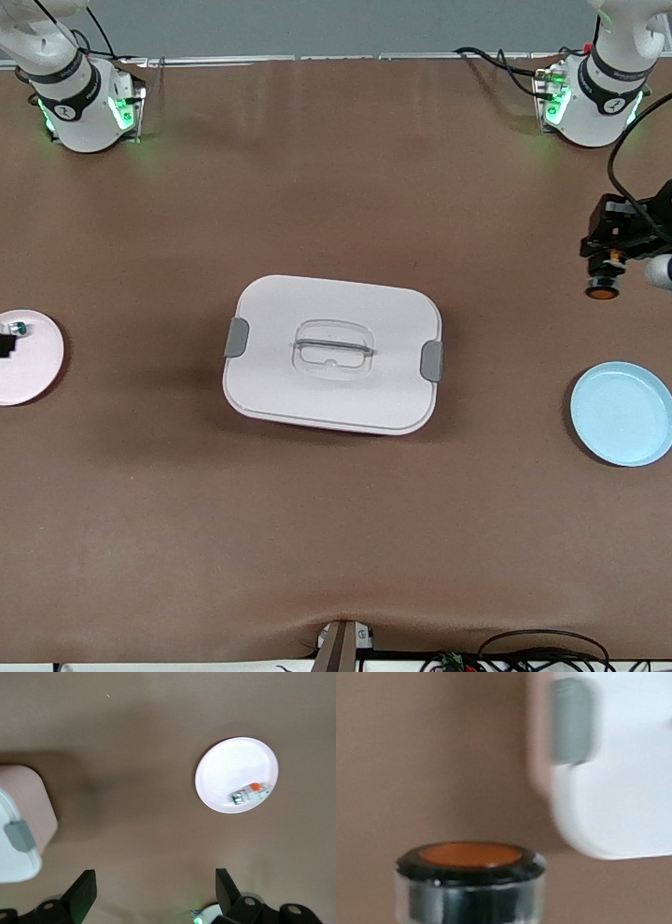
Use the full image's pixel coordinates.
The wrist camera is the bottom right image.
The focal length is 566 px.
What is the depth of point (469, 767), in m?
0.585
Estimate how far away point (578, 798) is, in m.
0.460
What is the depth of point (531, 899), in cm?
12.7
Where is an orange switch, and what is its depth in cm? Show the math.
Location: (470, 907)
Edges: (396, 890), (541, 890)
Size in the image = 541 - 396 = 145 px
Actual size: about 3.3 cm
Depth = focal length * actual size / size in the image = 566 * 3.3 / 145 = 12.9 cm
